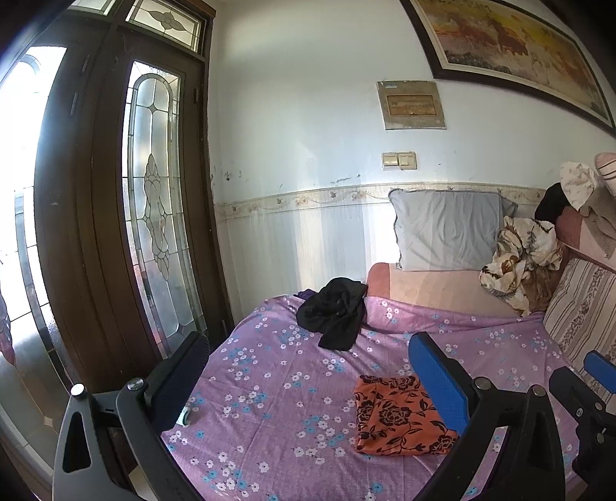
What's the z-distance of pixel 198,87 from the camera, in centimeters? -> That's 103.6cm.
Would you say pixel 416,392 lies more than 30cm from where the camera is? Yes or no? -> Yes.
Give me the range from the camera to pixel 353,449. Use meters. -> Close to 0.392m.
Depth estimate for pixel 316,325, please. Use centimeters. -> I'd say 87.7cm.
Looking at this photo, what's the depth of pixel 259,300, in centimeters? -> It's roughly 146.6cm from the lens.
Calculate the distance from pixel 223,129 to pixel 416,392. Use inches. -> Straight line: 63.2in.
